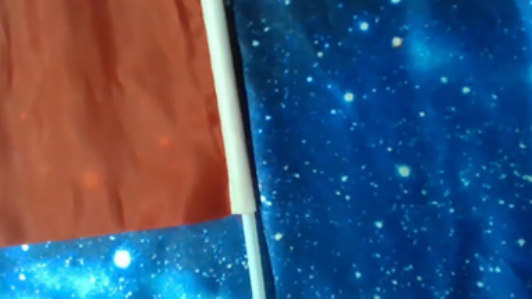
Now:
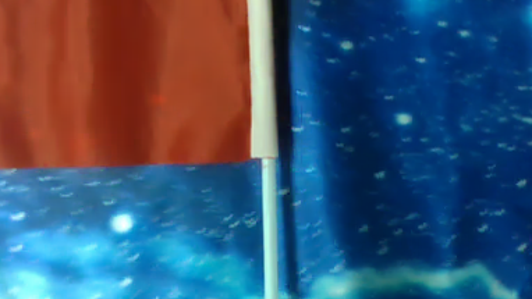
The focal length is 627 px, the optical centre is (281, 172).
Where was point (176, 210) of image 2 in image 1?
[176, 248]
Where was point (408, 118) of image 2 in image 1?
[409, 170]
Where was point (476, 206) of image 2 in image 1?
[475, 261]
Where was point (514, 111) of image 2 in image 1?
[514, 169]
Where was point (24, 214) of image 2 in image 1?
[29, 247]
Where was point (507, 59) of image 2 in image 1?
[508, 117]
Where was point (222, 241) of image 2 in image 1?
[216, 281]
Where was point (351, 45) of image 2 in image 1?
[353, 96]
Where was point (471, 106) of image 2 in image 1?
[470, 161]
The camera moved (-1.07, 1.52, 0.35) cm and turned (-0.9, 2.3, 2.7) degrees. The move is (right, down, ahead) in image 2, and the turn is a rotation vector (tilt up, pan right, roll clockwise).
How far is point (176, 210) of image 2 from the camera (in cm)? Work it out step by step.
Same point in image 1: (176, 248)
Lens distortion: small
Without the rotation = (176, 248) rotated by (0.9, -2.3, -2.7) degrees = (154, 244)
Shift in y = 244 − 210 = 34 px
Pixels from centre = 244 − 172 = 72 px
Depth = (focal length × move down − pixels from centre × move ahead) / shift = (627 × 1.52 − 72 × 0.35) / 34 = (953.04 − 25.2) / 34 = 927.84 / 34 = 27.3 cm
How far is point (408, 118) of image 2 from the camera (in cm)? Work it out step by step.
Same point in image 1: (409, 170)
Lens distortion: small
Without the rotation = (409, 170) rotated by (0.9, -2.3, -2.7) degrees = (383, 155)
Shift in y = 155 − 118 = 37 px
Pixels from centre = 155 − 172 = -17 px
Depth = (focal length × move down − pixels from centre × move ahead) / shift = (627 × 1.52 − (-17) × 0.35) / 37 = (953.04 − (-5.95)) / 37 = 958.99 / 37 = 25.9 cm
